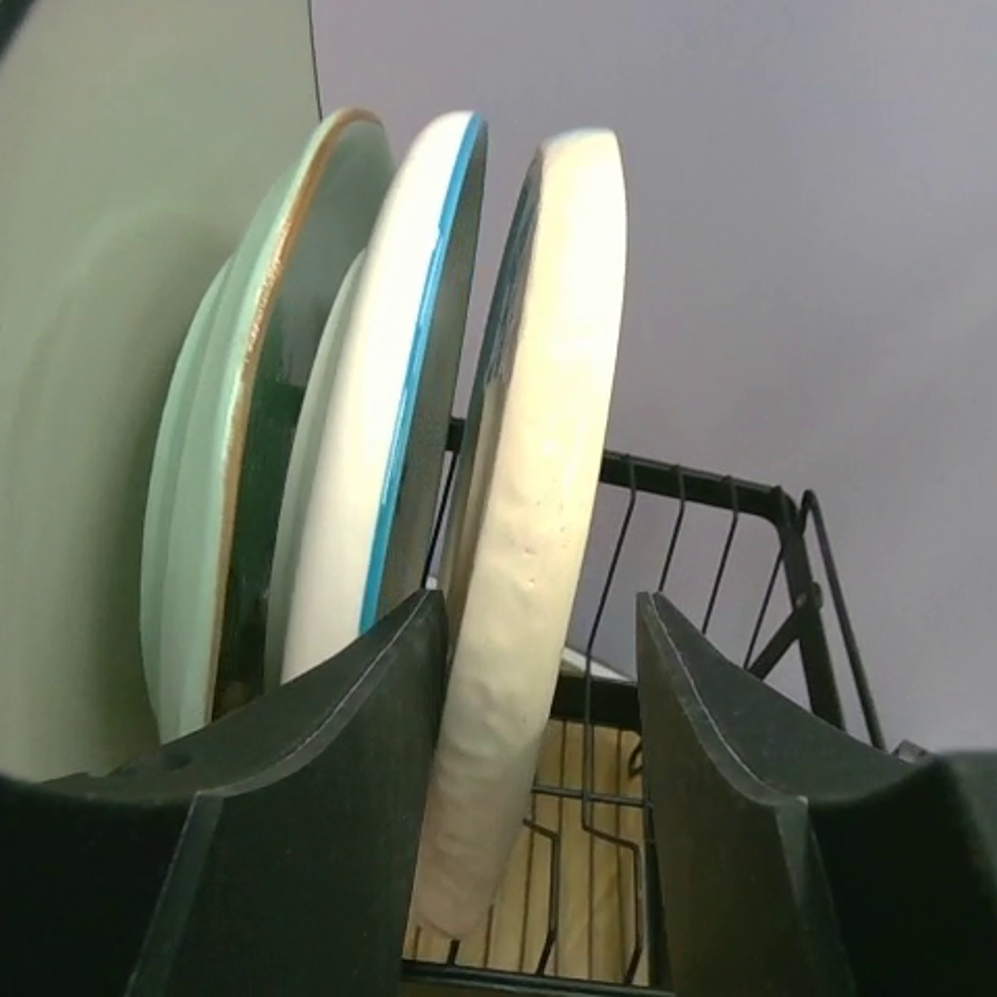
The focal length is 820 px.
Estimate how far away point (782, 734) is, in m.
0.082
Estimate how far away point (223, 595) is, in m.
0.128
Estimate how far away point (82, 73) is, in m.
0.117
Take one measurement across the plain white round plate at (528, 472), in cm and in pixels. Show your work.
True size ≈ 15.4 cm
Edges: (447, 936), (587, 132)
Size in the image = √((587 - 447)² + (936 - 132)²) = 816 px
